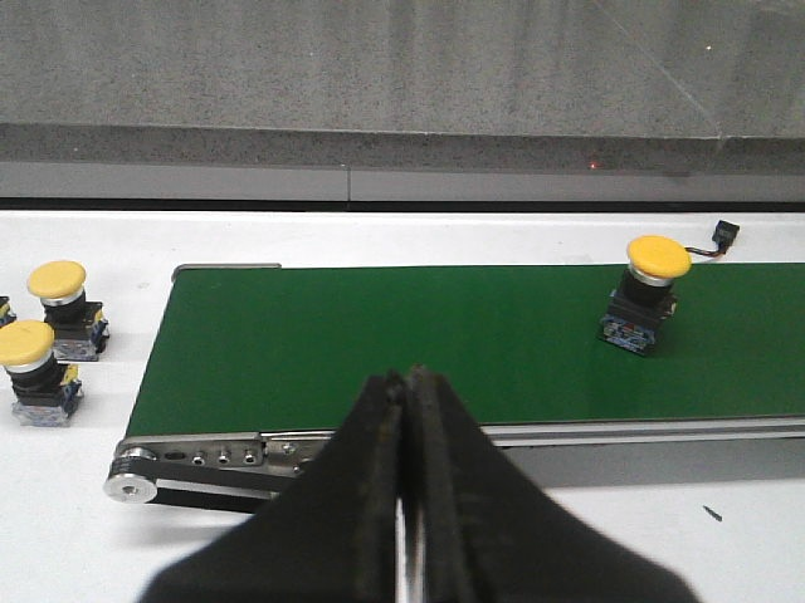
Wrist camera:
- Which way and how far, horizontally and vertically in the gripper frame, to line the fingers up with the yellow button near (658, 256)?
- Right 0.167 meters, then down 0.057 meters
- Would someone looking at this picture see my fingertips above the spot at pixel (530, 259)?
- No
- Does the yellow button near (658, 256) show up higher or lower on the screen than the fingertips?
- Higher
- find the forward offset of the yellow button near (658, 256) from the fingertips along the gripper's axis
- About 0.278 meters
